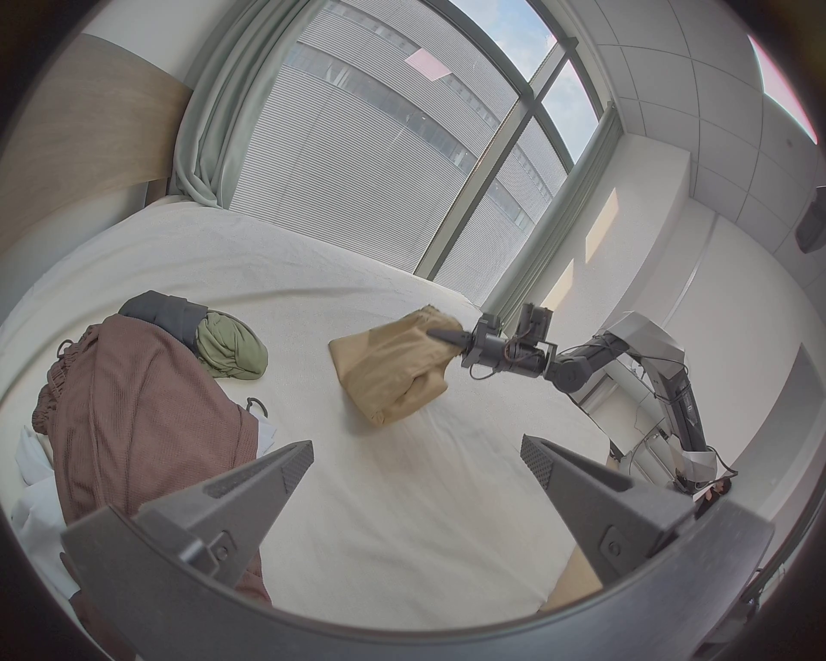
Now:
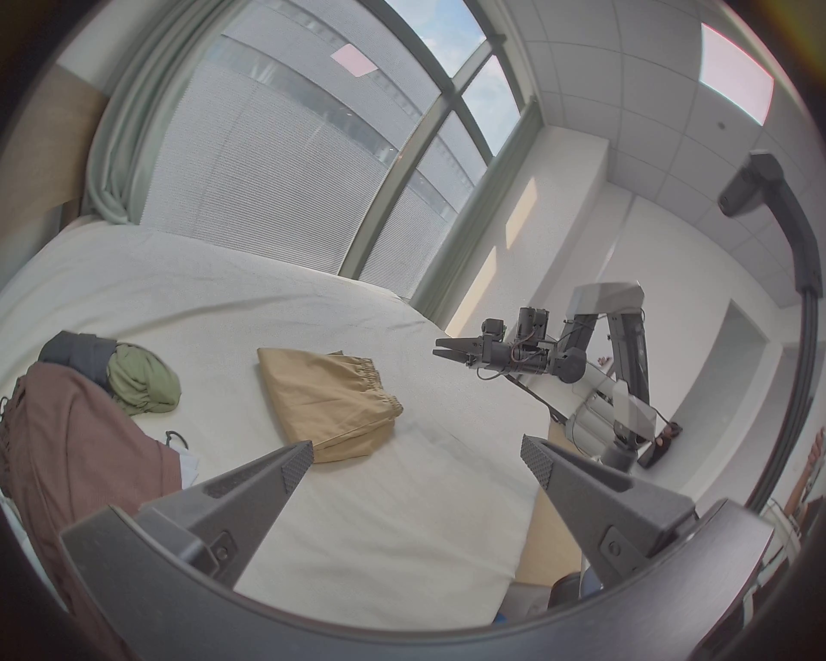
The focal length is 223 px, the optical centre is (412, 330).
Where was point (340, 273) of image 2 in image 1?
[415, 272]
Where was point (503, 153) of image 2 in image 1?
[583, 161]
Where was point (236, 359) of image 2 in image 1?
[320, 340]
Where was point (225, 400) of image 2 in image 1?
[306, 377]
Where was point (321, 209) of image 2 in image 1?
[402, 210]
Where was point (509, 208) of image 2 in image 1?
[588, 220]
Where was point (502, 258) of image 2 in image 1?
[579, 272]
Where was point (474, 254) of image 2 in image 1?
[550, 266]
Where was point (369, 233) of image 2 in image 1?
[447, 236]
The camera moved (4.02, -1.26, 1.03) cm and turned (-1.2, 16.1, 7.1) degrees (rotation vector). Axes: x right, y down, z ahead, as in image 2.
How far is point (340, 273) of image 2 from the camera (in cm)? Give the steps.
Match in image 1: (415, 272)
Lens distortion: small
Corrected for the turn = (415, 272) rotated by (1.2, -16.1, -7.1) degrees = (343, 269)
Disparity in y = 269 - 273 = -4 px, too small to triangulate
Depth by eye ~ 157.0 cm
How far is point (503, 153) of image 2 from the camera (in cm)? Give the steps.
Match in image 1: (583, 161)
Lens distortion: too large to triangulate
Depth by eye ~ 165.6 cm
